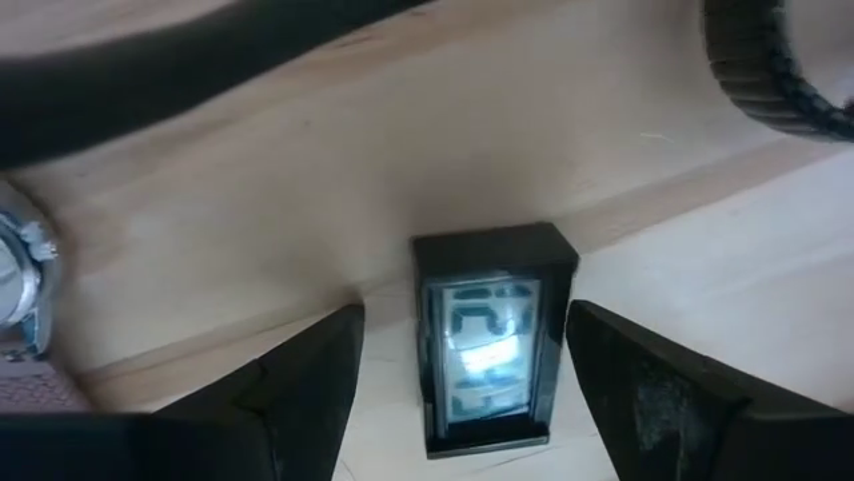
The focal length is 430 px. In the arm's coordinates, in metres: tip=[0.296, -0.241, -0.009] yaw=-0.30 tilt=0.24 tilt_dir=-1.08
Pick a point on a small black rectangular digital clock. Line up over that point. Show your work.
Small black rectangular digital clock: at (487, 338)
Going straight down, the gripper lands at: (469, 320)
Offset right in the image ≈ 0.002 m
Offset up in the image ≈ 0.001 m
Image right, in the arm's axes = (cos(yaw), sin(yaw)) = (cos(-0.30), sin(-0.30)) = (0.955, -0.296)
Image up, in the arm's axes = (-sin(yaw), cos(yaw)) = (0.296, 0.955)
Move = offset right × image right + offset up × image up = 0.002 × (0.955, -0.296) + 0.001 × (0.296, 0.955) = (0.002, 0.000) m
Goal = tip + move = (0.296, -0.241) + (0.002, 0.000) = (0.298, -0.241) m
Length of the move = √(0.002² + 0.000²) = 0.002 m
Lined up to begin with (within 0.02 m)? 0.002 < 0.02, so yes
